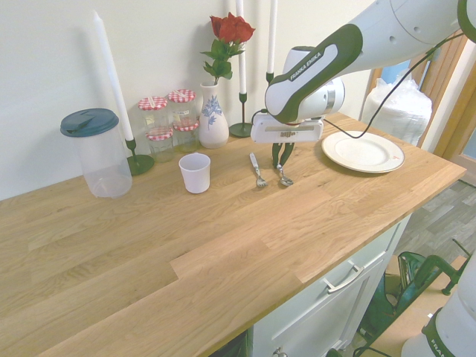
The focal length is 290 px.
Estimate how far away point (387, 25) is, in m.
0.417
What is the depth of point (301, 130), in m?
0.799
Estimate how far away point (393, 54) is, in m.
0.439
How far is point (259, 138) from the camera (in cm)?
79.2
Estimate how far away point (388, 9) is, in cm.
41.1
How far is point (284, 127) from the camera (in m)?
0.785
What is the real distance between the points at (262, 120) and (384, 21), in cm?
37.7
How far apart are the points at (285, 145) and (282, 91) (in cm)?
28.0
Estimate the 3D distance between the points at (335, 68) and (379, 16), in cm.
9.0
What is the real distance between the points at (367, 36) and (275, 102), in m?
0.208
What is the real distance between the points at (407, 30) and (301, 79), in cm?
17.8
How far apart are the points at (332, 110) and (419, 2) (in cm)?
27.6
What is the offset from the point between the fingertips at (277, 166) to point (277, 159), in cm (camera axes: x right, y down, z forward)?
-0.7, -1.8, -3.2
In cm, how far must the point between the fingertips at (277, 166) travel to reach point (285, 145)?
7.9
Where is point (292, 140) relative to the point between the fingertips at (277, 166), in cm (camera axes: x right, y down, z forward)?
3.1, -6.8, -7.7
